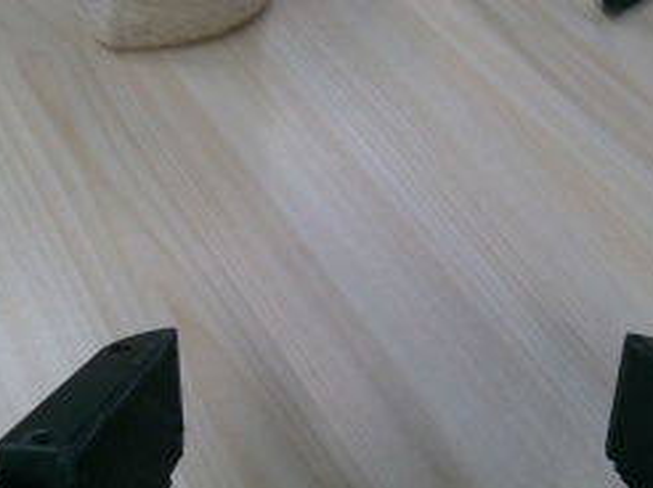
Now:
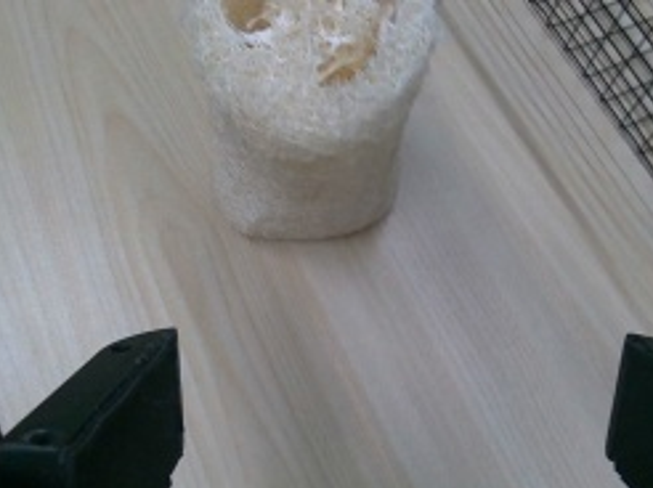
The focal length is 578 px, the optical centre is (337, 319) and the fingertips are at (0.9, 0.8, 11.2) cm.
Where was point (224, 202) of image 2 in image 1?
[80, 13]
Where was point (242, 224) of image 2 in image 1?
[104, 34]
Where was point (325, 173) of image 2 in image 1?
out of view
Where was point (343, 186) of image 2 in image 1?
out of view
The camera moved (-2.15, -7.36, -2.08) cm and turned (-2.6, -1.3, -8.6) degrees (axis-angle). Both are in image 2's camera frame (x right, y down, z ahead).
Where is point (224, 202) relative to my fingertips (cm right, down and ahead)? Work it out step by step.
Match in image 1: (80, 13)
Lens distortion: small
Corrected for the turn = (80, 13) rotated by (2.6, 1.3, 8.6) degrees = (140, -53)
Parallax in y = -53 − 202 = -255 px
Pixels from centre = -53 − 319 = -372 px
Depth = (focal length × move down − pixels from centre × move ahead) ÷ parallax = (578 × (-7.36) − (-372) × (-2.08)) ÷ (-255) = (-4254.08 − 773.76) ÷ (-255) = -5027.84 ÷ (-255) = 19.7 cm
Right of the camera = (x − centre x) × depth ÷ focal length = (224 − 337) × 19.7 ÷ 578 = -3.9 cm
Down from the camera = (y − centre y) × depth ÷ focal length = (202 − 319) × 19.7 ÷ 578 = -4.0 cm
Offset = (right, down, depth) − fingertips = (-3.9, -4.0, 19.7) − (0.9, 0.8, 11.2) = (-4.8, -4.8, 8.5) cm
Would the fingertips close on that exact spot? no
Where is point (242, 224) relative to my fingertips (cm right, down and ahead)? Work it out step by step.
Match in image 1: (104, 34)
Lens distortion: small
Corrected for the turn = (104, 34) rotated by (2.6, 1.3, 8.6) degrees = (161, -28)
Parallax in y = -28 − 224 = -252 px
Pixels from centre = -28 − 319 = -347 px
Depth = (focal length × move down − pixels from centre × move ahead) ÷ parallax = (578 × (-7.36) − (-347) × (-2.08)) ÷ (-252) = (-4254.08 − 721.76) ÷ (-252) = -4975.84 ÷ (-252) = 19.7 cm
Right of the camera = (x − centre x) × depth ÷ focal length = (242 − 337) × 19.7 ÷ 578 = -3.2 cm
Down from the camera = (y − centre y) × depth ÷ focal length = (224 − 319) × 19.7 ÷ 578 = -3.2 cm
Offset = (right, down, depth) − fingertips = (-3.2, -3.2, 19.7) − (0.9, 0.8, 11.2) = (-4.1, -4.0, 8.5) cm
Would the fingertips close on that exact spot? no
